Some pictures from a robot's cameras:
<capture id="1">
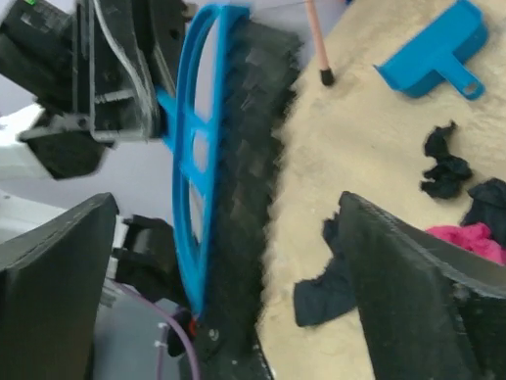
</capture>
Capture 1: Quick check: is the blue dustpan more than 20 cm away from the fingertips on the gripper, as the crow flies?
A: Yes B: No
A

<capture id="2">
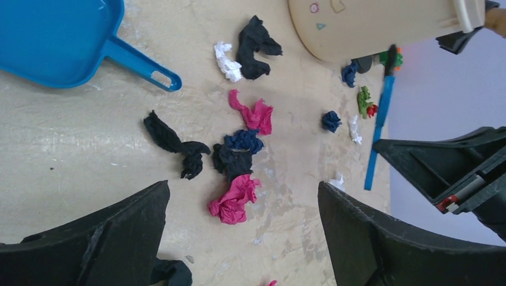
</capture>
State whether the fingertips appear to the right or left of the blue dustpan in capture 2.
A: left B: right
B

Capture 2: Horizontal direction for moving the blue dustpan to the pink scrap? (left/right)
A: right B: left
A

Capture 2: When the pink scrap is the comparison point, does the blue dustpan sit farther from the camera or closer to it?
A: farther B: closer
B

